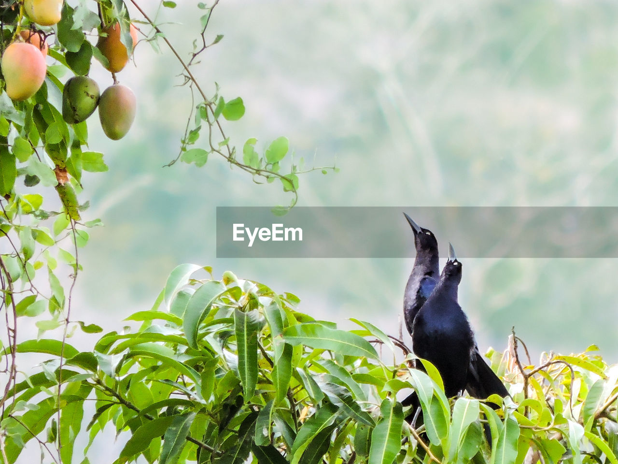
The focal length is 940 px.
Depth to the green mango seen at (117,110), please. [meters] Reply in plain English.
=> 1.3 meters, roughly.
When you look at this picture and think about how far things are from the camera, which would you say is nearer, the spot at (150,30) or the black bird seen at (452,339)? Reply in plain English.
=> That would be the spot at (150,30).
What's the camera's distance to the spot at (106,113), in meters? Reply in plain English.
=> 1.3 meters or so.
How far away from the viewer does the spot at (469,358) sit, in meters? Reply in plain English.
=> Depth: 1.6 meters.
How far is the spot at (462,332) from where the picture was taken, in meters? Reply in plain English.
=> About 1.6 meters.
